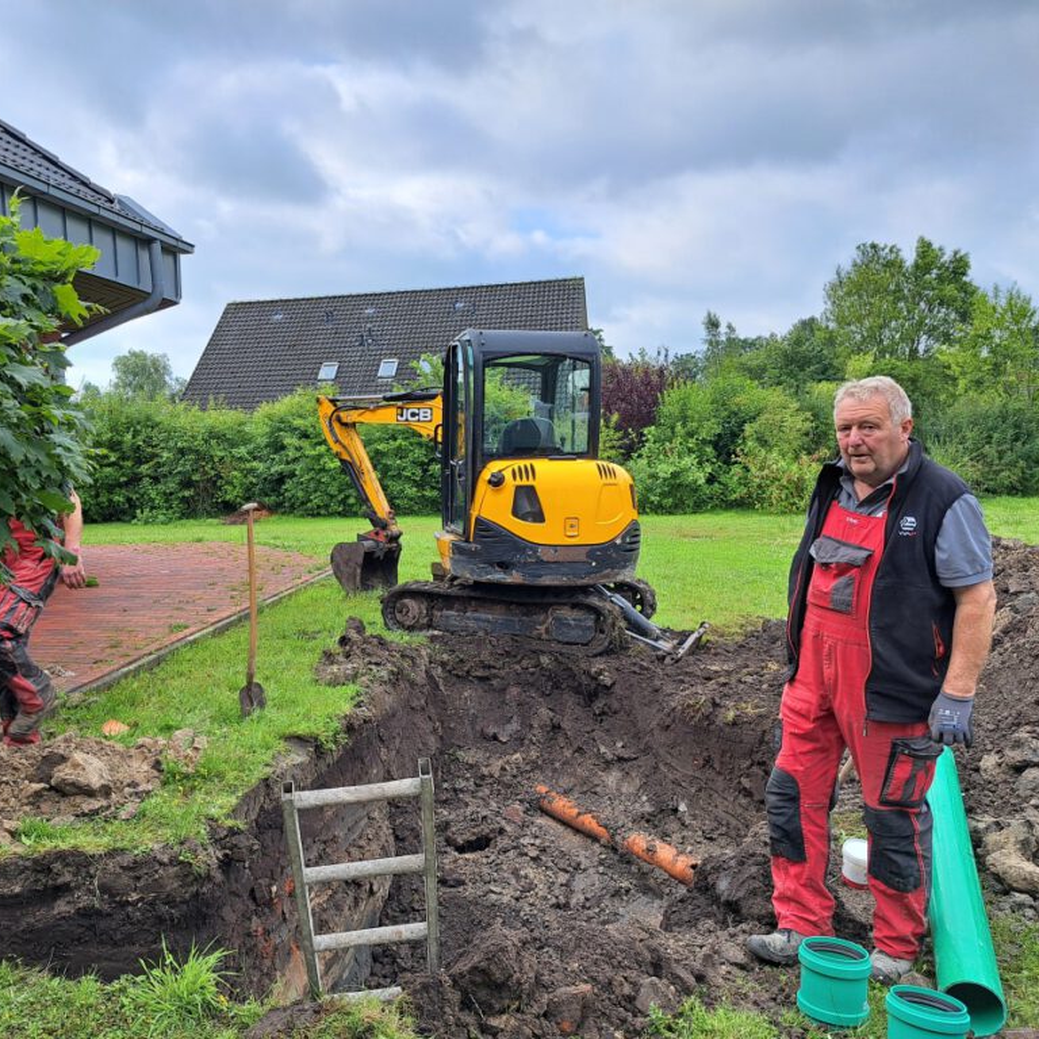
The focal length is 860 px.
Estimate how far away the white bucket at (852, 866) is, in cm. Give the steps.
Opposite edges: (854, 837), (854, 887)
Actual size ≈ 22.4 cm
Size in pixels = 887 − 837 = 50 px
Distance from the camera = focal length × actual size / size in pixels = 860 × 22.4 / 50 = 385.3 cm
